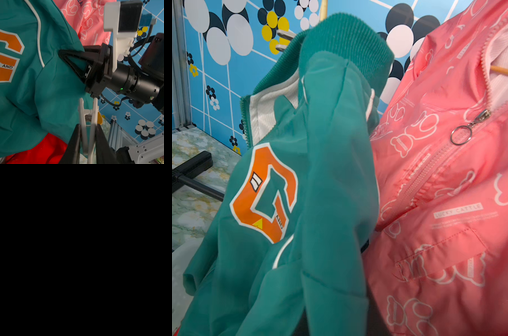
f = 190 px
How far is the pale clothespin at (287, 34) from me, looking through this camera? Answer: 18.2 inches.
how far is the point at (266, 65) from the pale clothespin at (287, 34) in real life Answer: 4.2 inches.
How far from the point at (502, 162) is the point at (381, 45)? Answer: 5.8 inches.
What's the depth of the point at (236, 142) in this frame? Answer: 26.9 inches.
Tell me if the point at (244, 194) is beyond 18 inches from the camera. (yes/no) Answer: No.
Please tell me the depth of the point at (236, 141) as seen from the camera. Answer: 26.8 inches.
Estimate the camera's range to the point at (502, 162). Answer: 6.8 inches.
